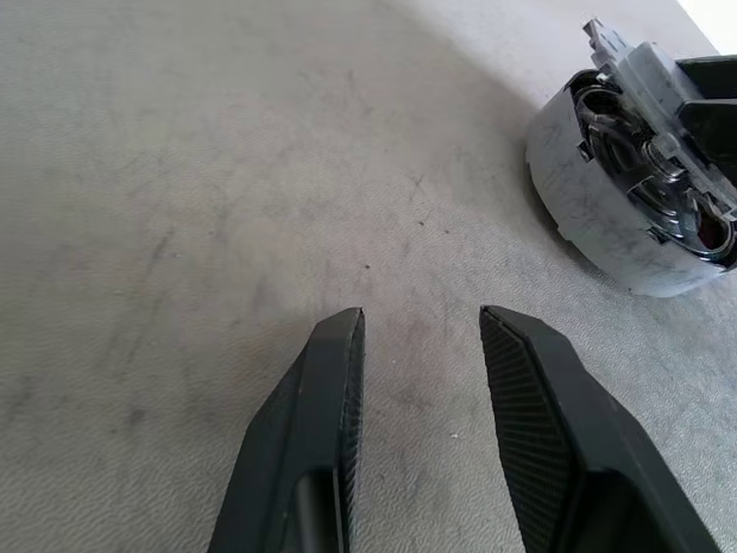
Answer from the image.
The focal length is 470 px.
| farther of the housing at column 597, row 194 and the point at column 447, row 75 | the point at column 447, row 75 |
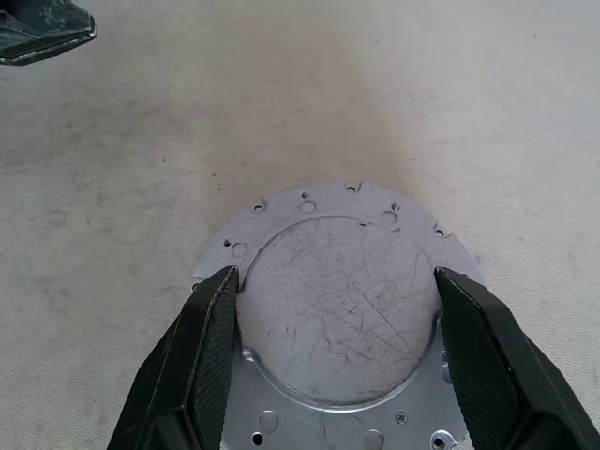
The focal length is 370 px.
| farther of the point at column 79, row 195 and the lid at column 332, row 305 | the point at column 79, row 195 |
